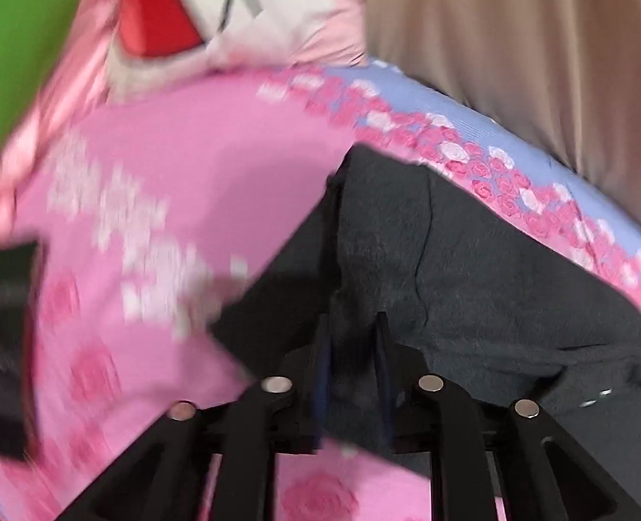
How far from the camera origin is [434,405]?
0.07 meters

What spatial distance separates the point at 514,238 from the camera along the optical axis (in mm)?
195

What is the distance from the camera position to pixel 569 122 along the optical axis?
0.955 feet

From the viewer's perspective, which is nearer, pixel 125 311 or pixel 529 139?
pixel 125 311

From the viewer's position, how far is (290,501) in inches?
4.59

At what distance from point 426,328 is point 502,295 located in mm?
63

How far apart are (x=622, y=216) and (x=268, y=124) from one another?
53.1 centimetres

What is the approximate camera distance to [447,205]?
0.622 feet

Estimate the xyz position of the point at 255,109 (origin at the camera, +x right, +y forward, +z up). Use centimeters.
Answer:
(-6.7, 27.7, 14.6)

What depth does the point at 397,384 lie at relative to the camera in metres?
0.08

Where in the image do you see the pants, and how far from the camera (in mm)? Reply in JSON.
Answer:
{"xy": [477, 291], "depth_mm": 173}

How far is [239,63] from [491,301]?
34.4 cm

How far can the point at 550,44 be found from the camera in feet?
0.74

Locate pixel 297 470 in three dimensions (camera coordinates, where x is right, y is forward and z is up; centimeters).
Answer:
(-1.3, 12.6, -10.0)

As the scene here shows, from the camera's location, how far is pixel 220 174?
0.730 ft

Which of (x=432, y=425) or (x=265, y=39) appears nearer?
(x=432, y=425)

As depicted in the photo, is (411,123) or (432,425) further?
(411,123)

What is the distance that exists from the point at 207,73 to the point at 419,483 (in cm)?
40.8
